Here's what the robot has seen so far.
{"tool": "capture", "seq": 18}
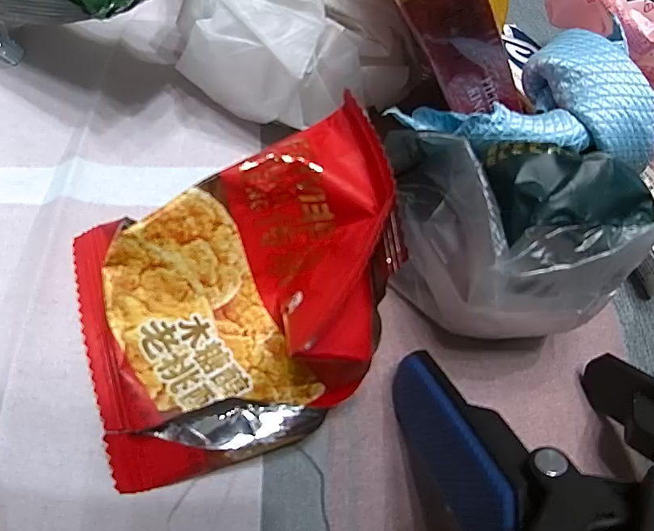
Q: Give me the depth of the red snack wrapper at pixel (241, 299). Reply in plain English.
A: The range from the camera to the red snack wrapper at pixel (241, 299) is 11.4 cm.
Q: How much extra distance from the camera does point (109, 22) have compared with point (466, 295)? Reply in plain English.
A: Measured from the camera, point (109, 22) sits behind point (466, 295) by 6.8 cm.
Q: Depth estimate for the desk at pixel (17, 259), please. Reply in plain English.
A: The depth of the desk at pixel (17, 259) is 11.7 cm.
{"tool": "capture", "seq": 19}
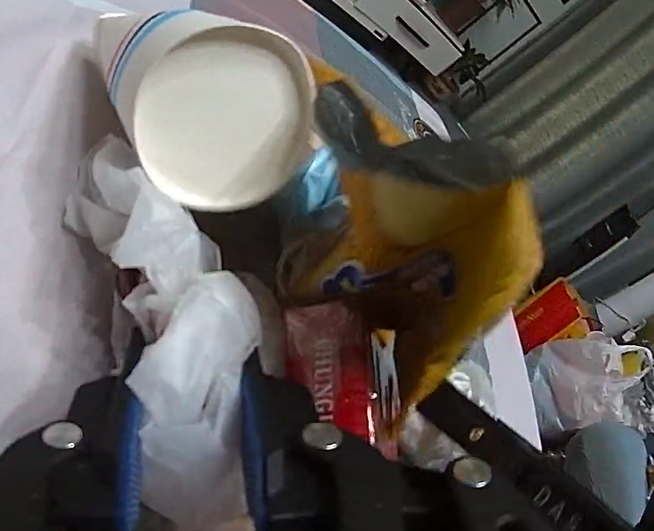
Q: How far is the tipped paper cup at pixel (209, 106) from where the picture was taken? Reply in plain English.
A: The tipped paper cup at pixel (209, 106) appears at a camera distance of 11.6 cm.
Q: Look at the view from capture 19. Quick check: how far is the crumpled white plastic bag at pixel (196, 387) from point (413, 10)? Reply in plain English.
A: A straight line from the crumpled white plastic bag at pixel (196, 387) to point (413, 10) would be 215.6 cm long.
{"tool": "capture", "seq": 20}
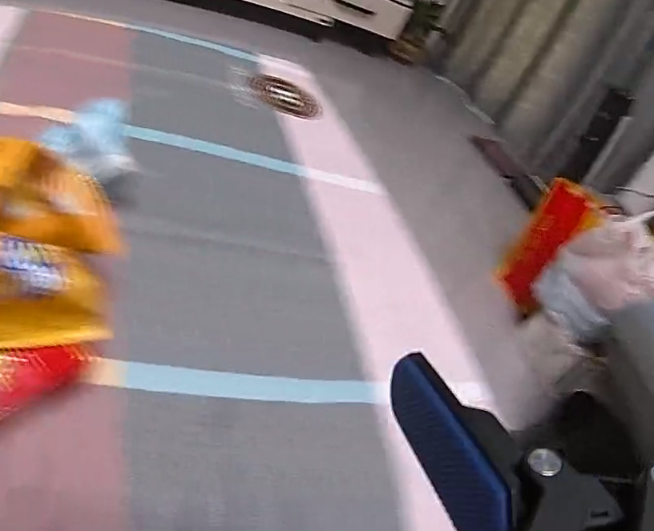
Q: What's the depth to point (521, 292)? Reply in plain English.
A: In camera coordinates, point (521, 292) has a depth of 133.1 cm.
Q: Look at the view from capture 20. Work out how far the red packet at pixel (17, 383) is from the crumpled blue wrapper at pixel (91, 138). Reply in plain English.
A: Straight-line distance, the red packet at pixel (17, 383) to the crumpled blue wrapper at pixel (91, 138): 15.2 cm.
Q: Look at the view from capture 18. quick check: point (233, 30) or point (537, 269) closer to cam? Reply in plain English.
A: Of point (233, 30) and point (537, 269), the one in front from the camera's view is point (537, 269).
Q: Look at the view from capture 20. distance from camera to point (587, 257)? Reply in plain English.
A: In camera coordinates, point (587, 257) has a depth of 106.8 cm.
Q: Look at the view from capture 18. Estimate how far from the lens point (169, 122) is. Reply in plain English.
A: In camera coordinates, point (169, 122) has a depth of 15.6 cm.
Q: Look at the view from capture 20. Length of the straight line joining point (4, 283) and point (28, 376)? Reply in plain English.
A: Straight-line distance, point (4, 283) to point (28, 376): 4.2 cm.
